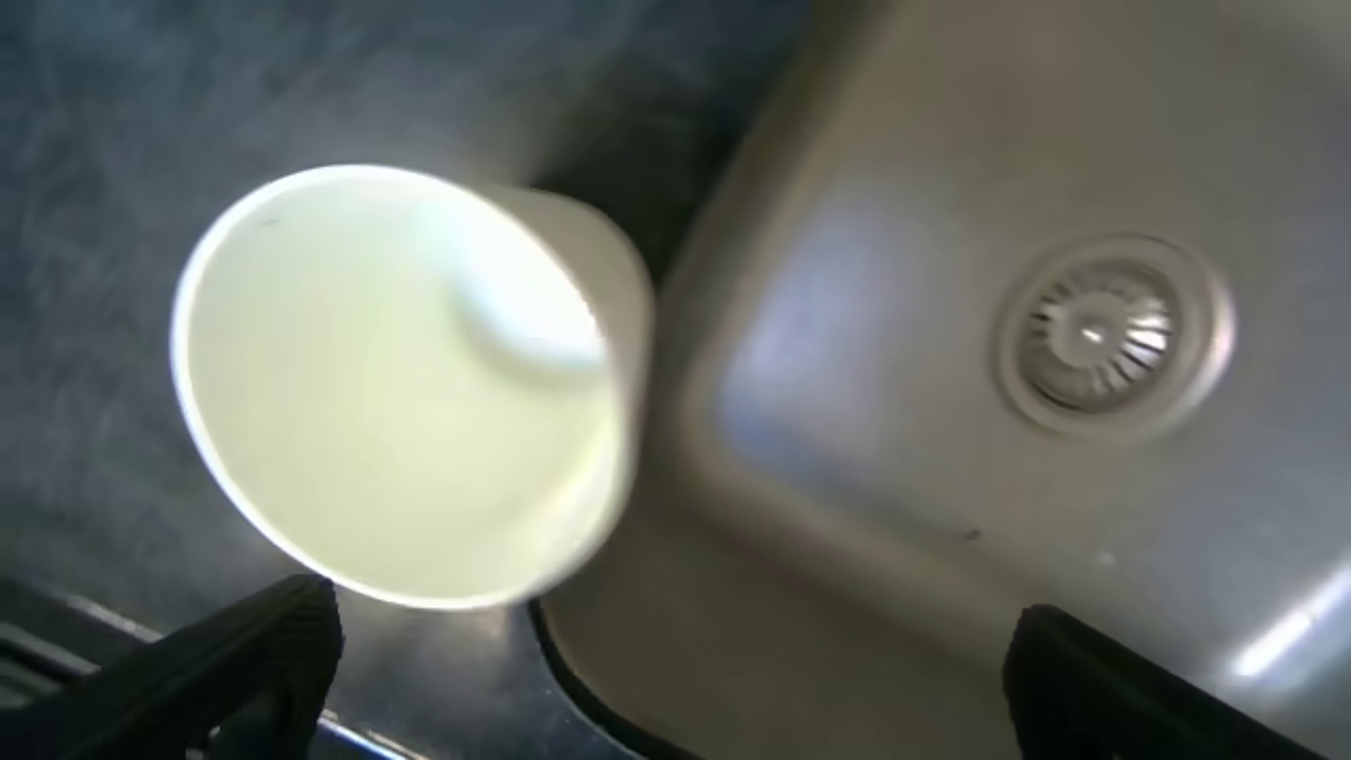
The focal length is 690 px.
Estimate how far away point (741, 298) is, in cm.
18.7
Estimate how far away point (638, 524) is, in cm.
21.2
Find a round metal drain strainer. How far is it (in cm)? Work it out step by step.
Pixel: (1119, 317)
Opposite edges: (999, 335), (1231, 335)
Apparent span = 1231 − 999 = 232 px
True span ≈ 5.8 cm
Distance = focal length × true span ÷ apparent span = 690 × 5.8 ÷ 232 = 17.2 cm
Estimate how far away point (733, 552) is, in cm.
21.2
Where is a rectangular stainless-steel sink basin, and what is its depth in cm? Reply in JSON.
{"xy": [1001, 410], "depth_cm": 18.8}
